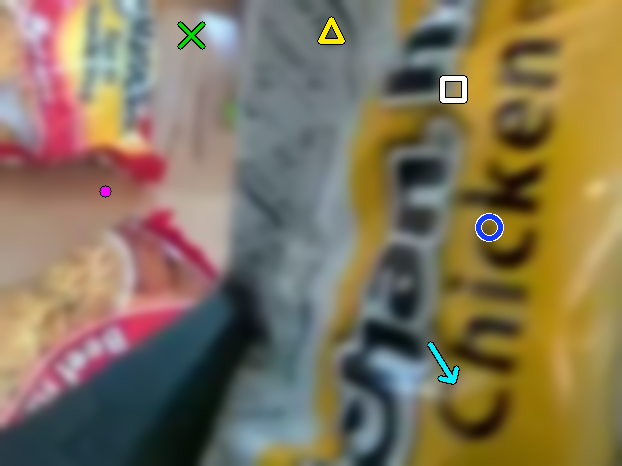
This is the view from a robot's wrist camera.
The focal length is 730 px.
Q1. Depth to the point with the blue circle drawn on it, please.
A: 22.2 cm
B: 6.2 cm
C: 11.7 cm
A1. B

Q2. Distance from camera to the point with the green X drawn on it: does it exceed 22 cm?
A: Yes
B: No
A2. A

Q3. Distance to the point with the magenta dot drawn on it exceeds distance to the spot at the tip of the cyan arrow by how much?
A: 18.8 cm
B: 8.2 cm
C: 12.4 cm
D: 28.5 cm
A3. D

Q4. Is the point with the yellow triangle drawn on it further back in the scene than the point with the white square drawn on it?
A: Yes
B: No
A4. A

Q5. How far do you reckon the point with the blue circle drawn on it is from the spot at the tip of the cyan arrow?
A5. 1.3 cm.

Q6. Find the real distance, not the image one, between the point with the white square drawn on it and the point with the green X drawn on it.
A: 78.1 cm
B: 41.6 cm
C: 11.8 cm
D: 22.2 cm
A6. B

